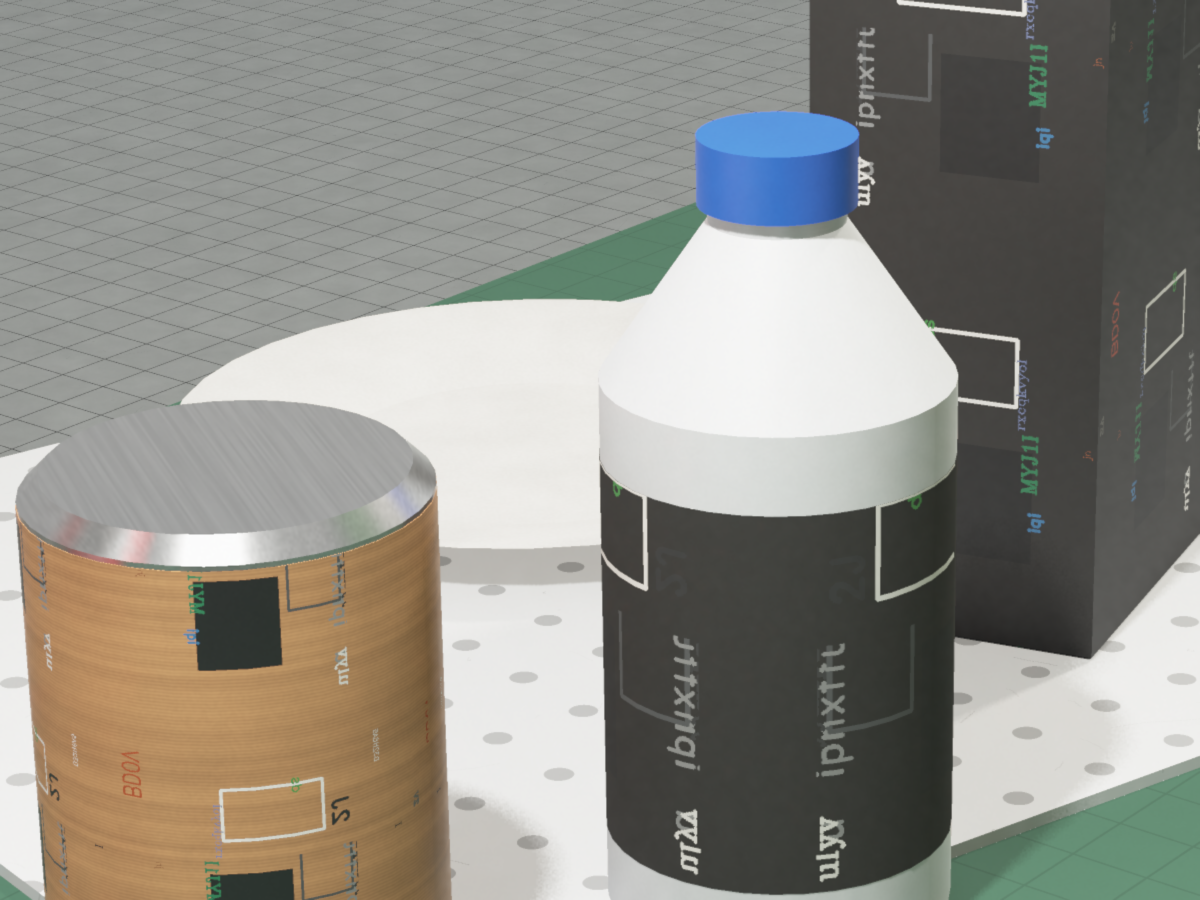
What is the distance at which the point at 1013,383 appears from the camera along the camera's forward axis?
86.5 centimetres

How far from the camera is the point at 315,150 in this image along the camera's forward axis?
180.87 inches

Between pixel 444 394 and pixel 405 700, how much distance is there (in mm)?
352

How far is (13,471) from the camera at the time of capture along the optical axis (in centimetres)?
100.2

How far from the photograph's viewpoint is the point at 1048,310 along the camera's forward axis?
0.856 meters

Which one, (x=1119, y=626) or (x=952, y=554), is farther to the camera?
(x=1119, y=626)

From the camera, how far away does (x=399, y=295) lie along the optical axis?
13.437ft

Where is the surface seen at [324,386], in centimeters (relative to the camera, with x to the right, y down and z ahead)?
(-7.1, -1.6, 102.8)

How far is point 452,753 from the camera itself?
33.11 inches

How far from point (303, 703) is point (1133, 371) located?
271mm

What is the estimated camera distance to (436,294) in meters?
4.097

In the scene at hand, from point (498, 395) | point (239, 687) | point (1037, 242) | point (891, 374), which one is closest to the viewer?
point (239, 687)

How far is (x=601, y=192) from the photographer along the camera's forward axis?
442.0cm

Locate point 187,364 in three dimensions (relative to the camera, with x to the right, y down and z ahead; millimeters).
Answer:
(-407, -84, 3908)

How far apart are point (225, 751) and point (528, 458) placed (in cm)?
32.4

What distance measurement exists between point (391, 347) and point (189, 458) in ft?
1.159

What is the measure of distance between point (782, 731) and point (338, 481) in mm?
103

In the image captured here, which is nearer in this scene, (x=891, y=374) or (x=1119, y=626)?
(x=891, y=374)

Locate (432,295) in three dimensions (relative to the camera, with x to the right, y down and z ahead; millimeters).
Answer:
(-173, -160, 4094)

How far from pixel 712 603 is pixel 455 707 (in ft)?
0.487

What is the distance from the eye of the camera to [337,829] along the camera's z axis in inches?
27.03

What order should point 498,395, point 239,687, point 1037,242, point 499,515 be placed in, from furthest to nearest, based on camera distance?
point 498,395, point 499,515, point 1037,242, point 239,687
